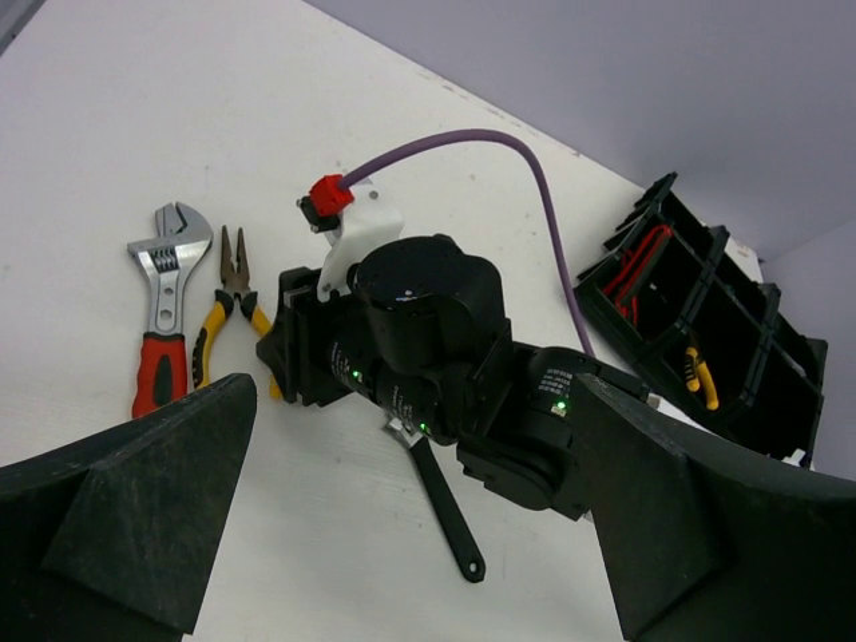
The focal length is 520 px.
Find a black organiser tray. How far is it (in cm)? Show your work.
Location: (697, 297)
Edge pixels: (616, 230), (812, 446)
Span in the image = sqrt((812 - 616)**2 + (446 - 230)**2) = 292 px
Real span ~ 37.0 cm
Distance = focal length * real span / span in the image = 520 * 37.0 / 292 = 65.9 cm
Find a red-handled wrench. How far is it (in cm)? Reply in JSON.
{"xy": [167, 257], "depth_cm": 42.3}
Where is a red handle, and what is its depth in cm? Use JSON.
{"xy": [162, 377], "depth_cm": 38.2}
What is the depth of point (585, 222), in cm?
74.2
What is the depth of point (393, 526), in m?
0.436
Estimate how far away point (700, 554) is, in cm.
7.8
